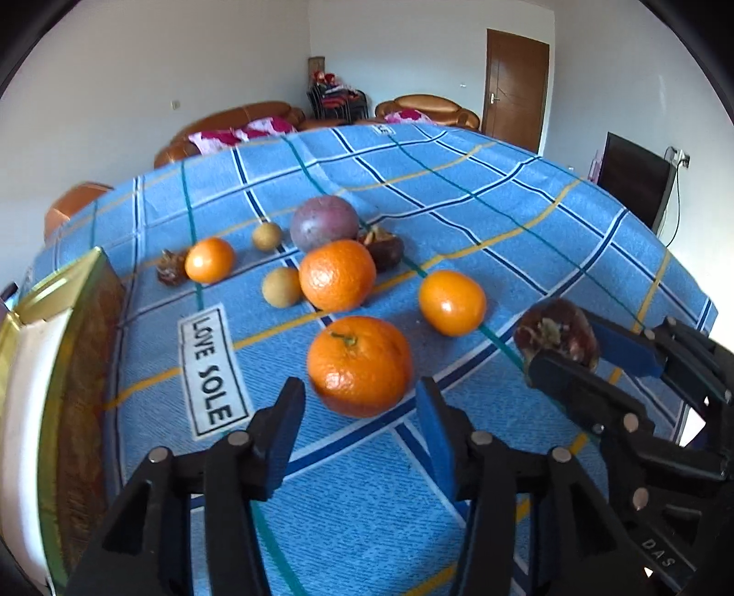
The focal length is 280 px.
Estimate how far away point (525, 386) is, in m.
0.132
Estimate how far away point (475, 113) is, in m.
2.901
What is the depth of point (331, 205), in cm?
18.9
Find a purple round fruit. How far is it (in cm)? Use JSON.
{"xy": [325, 220], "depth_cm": 18.7}
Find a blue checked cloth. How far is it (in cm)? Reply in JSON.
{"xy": [358, 518], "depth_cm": 9.4}
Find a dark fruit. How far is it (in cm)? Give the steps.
Pixel: (386, 249)
Opposite edges: (372, 227), (396, 265)
Size in pixels = sqrt((396 - 372)**2 + (265 - 227)**2) = 45 px
Physical size ~ 3.4 cm
Depth = focal length * physical size / size in pixels = 280 * 3.4 / 45 = 21.2 cm
